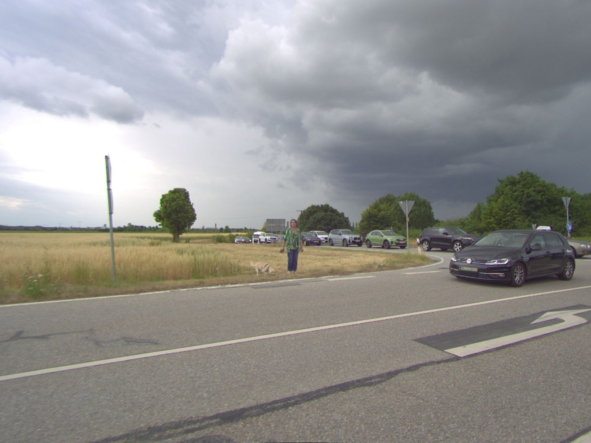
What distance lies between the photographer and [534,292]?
7.88m

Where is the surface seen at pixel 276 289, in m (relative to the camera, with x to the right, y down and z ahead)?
(-0.42, 1.45, 8.08)

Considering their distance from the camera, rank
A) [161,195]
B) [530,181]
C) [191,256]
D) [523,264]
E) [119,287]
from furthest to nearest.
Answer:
1. [161,195]
2. [530,181]
3. [191,256]
4. [523,264]
5. [119,287]

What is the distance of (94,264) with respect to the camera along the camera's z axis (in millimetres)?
9689

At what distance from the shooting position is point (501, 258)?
9292 millimetres

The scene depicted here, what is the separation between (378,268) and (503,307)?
17.9 feet

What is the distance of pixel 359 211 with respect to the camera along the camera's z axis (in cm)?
5638

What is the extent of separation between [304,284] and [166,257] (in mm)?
4453

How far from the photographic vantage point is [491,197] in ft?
171

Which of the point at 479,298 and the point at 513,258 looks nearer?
the point at 479,298

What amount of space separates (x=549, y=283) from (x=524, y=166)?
4964 cm

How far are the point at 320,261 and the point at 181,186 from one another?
158 ft

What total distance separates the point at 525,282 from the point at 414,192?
173 feet

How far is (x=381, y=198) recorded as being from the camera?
6660cm

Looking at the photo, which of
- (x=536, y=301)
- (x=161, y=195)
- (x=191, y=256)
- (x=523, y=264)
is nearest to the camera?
(x=536, y=301)

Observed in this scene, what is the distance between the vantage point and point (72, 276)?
8.86 m

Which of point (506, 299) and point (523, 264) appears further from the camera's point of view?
point (523, 264)

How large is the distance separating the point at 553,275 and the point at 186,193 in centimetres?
5518

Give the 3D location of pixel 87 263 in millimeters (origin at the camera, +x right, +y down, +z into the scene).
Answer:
(-4964, 969, 8829)

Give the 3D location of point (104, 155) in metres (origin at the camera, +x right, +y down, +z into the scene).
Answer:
(-4.47, -1.50, 8.69)

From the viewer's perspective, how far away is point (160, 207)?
56468mm

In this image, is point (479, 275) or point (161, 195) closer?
point (479, 275)

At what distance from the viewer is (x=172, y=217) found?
2254 inches
